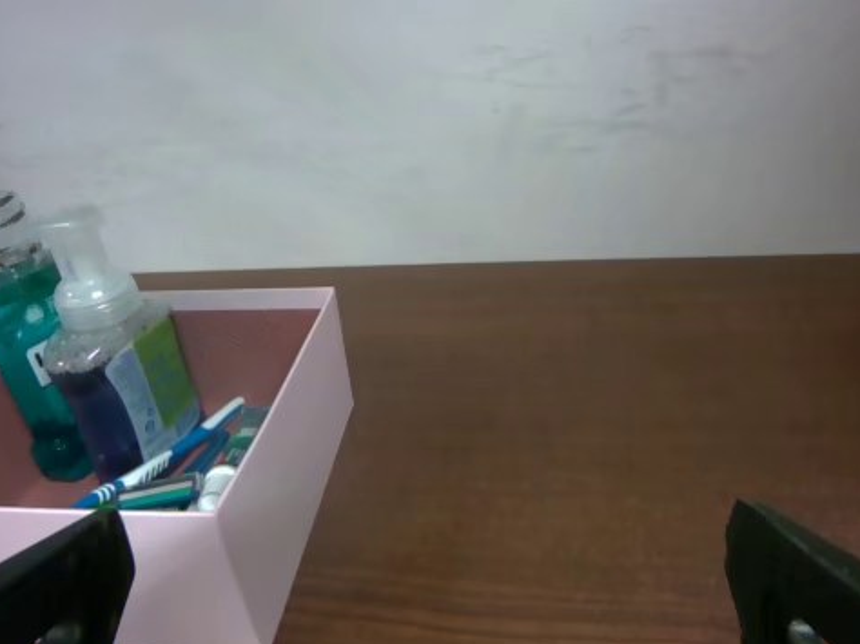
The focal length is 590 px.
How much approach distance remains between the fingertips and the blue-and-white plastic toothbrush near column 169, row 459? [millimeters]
217 mm.

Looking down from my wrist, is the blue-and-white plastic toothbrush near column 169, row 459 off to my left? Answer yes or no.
Yes.

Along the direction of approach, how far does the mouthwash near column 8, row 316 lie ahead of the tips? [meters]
0.217 m.

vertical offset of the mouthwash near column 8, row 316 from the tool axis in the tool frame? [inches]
Down by 2.2 in.

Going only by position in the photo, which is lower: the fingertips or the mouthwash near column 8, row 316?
The fingertips.

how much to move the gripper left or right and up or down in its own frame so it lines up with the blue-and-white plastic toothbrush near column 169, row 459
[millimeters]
Left by 149 mm, down by 152 mm.

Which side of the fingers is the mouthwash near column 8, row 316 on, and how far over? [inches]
Left by 8.7 in.

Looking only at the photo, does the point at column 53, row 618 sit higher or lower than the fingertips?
Lower.

